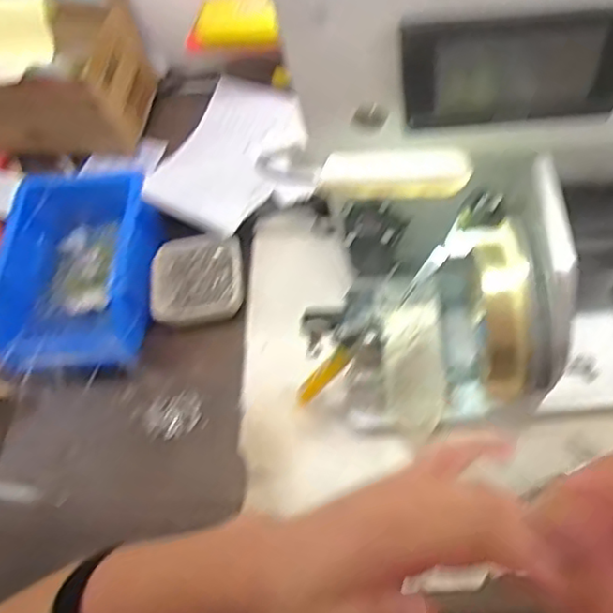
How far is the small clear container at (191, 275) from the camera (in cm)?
60.9
